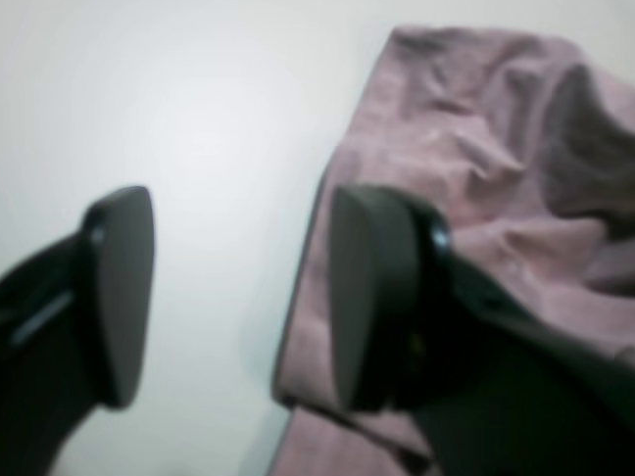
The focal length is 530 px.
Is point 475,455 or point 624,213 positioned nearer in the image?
point 475,455

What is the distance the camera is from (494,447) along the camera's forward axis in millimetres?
77

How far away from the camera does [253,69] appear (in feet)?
0.809

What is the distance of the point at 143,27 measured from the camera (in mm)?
236

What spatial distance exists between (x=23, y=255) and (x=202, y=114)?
95mm

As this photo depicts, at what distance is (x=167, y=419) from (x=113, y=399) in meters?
0.104

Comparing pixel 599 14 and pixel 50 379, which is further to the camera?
pixel 599 14

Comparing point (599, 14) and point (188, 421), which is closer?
point (188, 421)

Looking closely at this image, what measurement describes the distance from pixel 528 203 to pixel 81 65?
0.219 meters

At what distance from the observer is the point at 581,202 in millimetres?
278

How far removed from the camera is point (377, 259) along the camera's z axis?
0.294ft

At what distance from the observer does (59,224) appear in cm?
19.5

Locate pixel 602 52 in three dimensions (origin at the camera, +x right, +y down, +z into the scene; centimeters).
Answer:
(15.9, -10.5, 32.8)

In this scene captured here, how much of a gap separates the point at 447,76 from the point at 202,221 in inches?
5.89

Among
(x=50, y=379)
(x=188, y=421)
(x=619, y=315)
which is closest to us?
(x=50, y=379)

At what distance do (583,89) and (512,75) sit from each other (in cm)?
3.3

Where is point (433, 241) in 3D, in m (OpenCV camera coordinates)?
(0.018, 0.001, 0.090)

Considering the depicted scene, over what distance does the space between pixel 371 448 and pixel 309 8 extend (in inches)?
8.10

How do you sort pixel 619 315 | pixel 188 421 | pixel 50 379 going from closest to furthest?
pixel 50 379 → pixel 188 421 → pixel 619 315

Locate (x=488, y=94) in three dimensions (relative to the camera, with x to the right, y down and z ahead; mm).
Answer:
(86, -73, 289)

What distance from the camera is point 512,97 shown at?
0.290 metres

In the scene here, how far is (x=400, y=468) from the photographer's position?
20.2 centimetres

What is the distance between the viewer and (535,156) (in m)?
0.282
